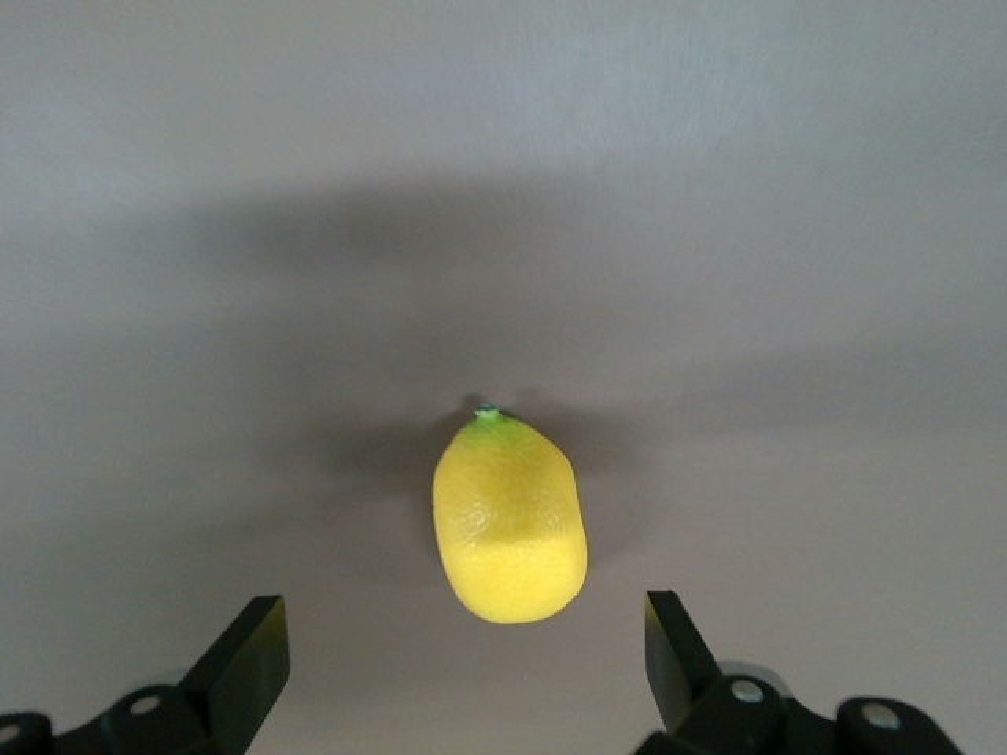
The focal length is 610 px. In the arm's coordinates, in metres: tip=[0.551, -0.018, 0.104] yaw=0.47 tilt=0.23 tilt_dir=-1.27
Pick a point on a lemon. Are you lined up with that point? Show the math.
Lemon: pixel (507, 518)
Spot straight below the gripper: (481, 494)
Offset right in the image ≈ 0.009 m
Offset up in the image ≈ -0.007 m
Image right, in the arm's axes = (cos(yaw), sin(yaw)) = (cos(0.47), sin(0.47)) = (0.892, 0.453)
Image up, in the arm's axes = (-sin(yaw), cos(yaw)) = (-0.453, 0.892)
Move = offset right * image right + offset up * image up = 0.009 * (0.892, 0.453) + (-0.007) * (-0.453, 0.892) = (0.011, -0.002) m
Target = tip + move = (0.551, -0.018) + (0.011, -0.002) = (0.562, -0.020) m
Distance to move = sqrt(0.011^2 + (-0.002)^2) = 0.011 m
Lined up (within 0.02 m)? 0.011 < 0.02, so yes
